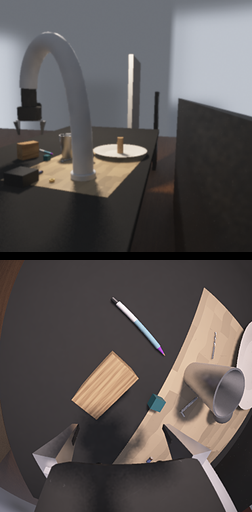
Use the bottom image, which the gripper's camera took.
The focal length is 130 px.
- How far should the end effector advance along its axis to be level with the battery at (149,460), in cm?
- around 10.1 cm
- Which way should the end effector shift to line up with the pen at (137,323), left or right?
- right
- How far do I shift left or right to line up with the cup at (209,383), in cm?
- right by 12.1 cm
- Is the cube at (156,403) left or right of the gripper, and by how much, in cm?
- right by 6.8 cm
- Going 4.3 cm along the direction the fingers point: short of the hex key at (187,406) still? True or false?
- true
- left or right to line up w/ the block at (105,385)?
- left
